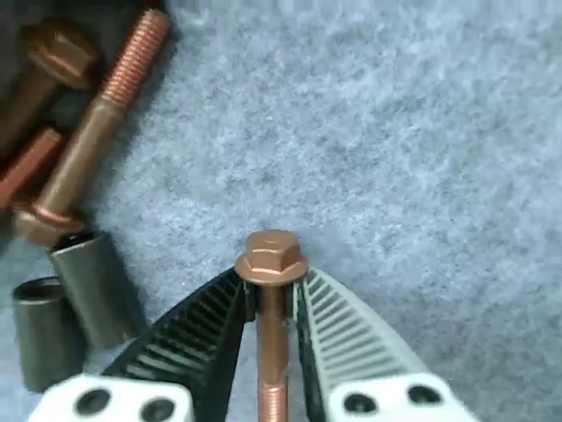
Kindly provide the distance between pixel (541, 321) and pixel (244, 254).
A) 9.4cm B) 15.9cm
A

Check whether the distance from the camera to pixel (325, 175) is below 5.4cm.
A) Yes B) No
B

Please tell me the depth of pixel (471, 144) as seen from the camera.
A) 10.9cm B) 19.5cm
A

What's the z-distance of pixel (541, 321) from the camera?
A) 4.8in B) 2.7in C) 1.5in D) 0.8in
A

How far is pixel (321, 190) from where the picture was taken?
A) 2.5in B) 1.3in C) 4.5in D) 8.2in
C

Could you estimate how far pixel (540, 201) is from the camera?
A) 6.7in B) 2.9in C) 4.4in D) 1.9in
C

